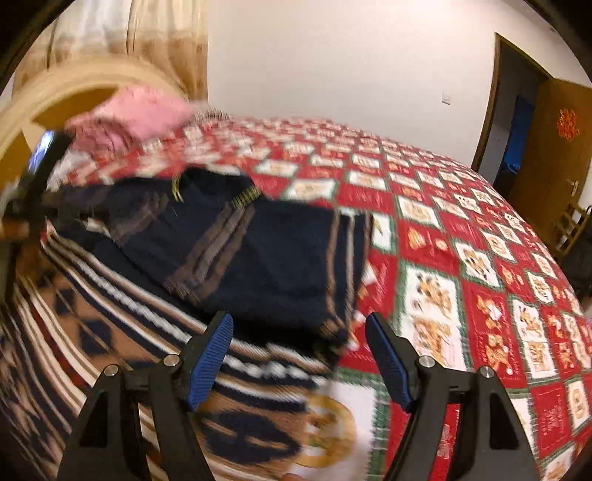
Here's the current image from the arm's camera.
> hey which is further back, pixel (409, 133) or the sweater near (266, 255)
Pixel (409, 133).
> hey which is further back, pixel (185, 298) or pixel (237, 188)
Pixel (237, 188).
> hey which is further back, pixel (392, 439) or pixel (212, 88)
Pixel (212, 88).
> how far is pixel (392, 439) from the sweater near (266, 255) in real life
0.19 metres.
